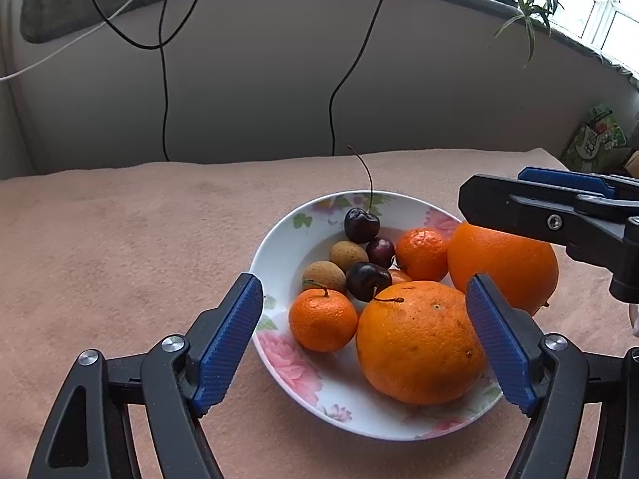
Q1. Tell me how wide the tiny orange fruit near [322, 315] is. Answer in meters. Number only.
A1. 0.035

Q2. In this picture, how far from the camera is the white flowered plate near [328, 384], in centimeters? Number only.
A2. 14.5

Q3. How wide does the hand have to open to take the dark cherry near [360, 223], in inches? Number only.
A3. 0.9

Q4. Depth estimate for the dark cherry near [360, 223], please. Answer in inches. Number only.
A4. 8.5

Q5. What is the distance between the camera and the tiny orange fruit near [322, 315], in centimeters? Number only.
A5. 15.1

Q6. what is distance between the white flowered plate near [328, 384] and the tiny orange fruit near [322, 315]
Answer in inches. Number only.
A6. 1.5

